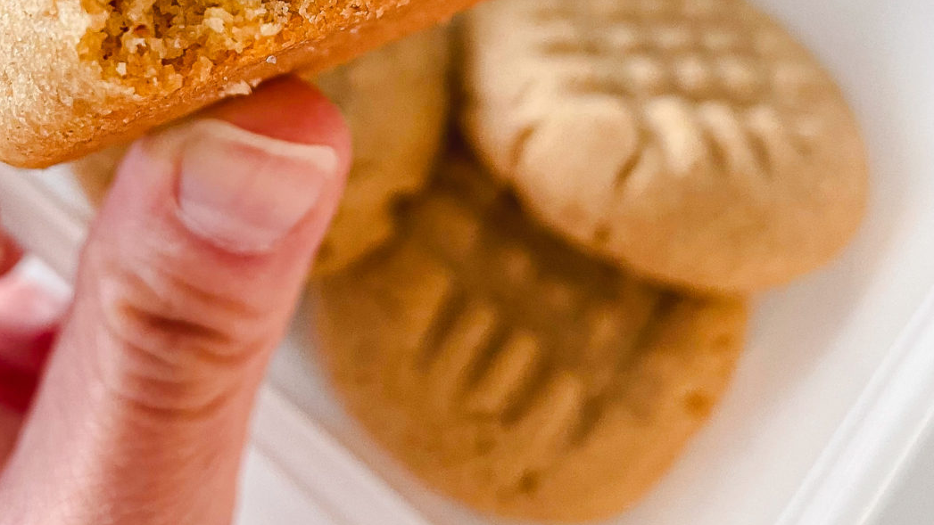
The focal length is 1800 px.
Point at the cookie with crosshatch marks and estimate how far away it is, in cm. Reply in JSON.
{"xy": [520, 356], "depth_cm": 24.4}
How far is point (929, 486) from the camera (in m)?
0.235
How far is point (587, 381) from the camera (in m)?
0.244
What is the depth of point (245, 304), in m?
0.183
